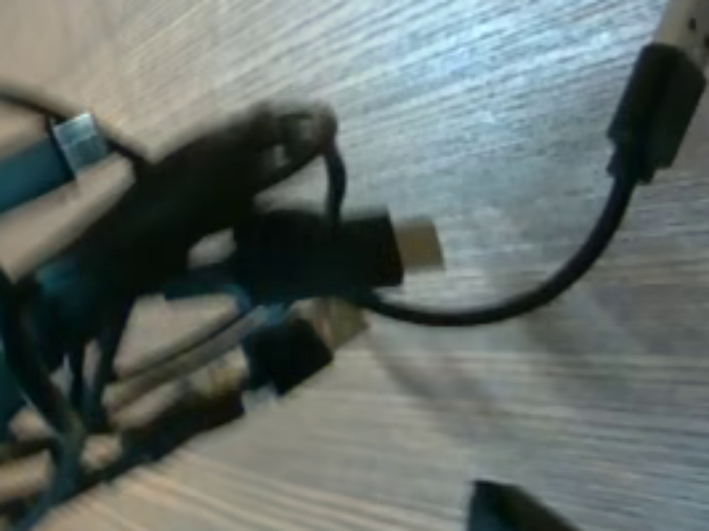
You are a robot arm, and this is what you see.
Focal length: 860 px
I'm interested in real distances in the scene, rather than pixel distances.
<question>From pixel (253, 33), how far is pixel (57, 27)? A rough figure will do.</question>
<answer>Best guess: 6 in.</answer>
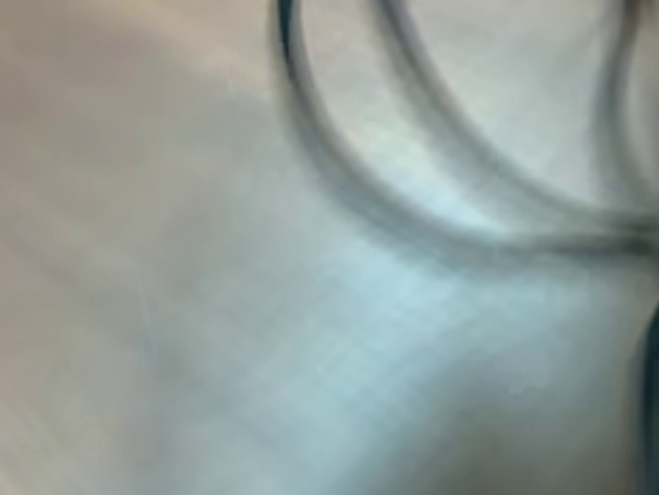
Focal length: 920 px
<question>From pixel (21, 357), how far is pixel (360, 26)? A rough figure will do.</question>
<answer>Best guess: 6 in.</answer>
